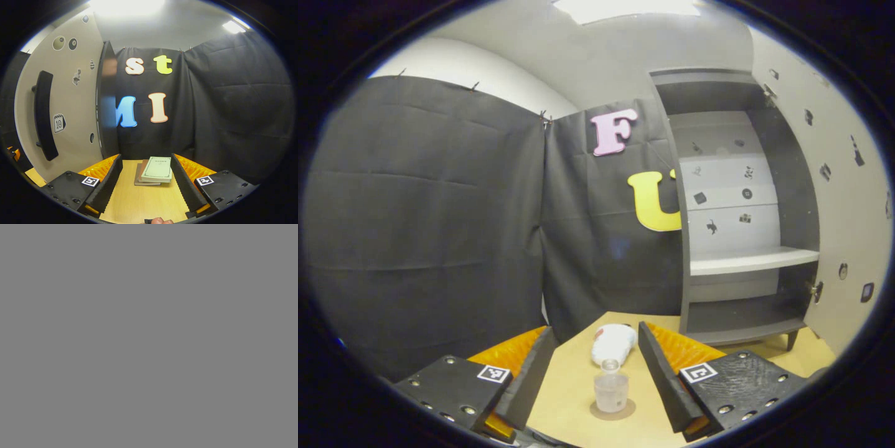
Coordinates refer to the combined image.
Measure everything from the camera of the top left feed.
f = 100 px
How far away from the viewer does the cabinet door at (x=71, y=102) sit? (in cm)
approximately 19.0 cm
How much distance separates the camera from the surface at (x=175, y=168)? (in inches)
approximately 4.3 in
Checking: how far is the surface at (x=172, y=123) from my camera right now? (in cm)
approximately 84.7 cm
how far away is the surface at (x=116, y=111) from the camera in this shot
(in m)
approximately 0.779 m
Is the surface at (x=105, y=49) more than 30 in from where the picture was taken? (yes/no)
no
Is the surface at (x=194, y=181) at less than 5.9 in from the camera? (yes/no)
yes
